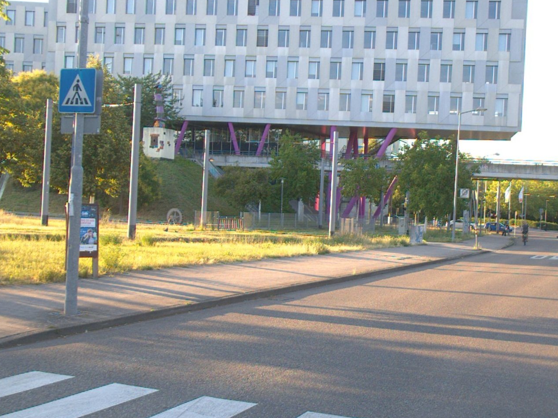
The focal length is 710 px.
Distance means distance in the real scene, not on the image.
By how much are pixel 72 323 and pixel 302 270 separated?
922 cm

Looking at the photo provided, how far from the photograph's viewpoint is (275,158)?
70008 mm

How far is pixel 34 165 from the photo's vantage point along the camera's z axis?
163ft

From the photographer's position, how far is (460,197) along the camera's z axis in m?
52.7

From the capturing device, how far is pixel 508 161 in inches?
2715

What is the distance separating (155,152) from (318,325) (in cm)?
6681

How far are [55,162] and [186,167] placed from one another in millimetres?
29258

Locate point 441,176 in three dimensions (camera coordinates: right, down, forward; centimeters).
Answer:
(1223, -229, 5228)

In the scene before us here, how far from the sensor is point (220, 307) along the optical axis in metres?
11.7

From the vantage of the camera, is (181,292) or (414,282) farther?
(414,282)

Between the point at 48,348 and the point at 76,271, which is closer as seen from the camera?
the point at 48,348

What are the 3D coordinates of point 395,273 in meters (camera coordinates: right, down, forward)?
(3.31, 1.75, 19.92)

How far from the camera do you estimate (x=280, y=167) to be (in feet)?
217

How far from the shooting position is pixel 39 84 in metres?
77.3

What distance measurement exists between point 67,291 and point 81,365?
191 inches

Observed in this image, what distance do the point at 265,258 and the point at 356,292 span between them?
6545 millimetres

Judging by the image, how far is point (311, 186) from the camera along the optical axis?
65614 millimetres

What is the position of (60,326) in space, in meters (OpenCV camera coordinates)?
(-2.70, 1.39, 8.95)

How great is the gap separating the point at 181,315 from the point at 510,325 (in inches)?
192

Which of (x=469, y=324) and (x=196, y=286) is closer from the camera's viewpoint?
(x=469, y=324)

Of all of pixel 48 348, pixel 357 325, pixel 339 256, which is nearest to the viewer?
pixel 48 348

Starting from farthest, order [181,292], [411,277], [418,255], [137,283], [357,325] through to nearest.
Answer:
[418,255] → [411,277] → [137,283] → [181,292] → [357,325]

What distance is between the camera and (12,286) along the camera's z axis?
11.9 metres
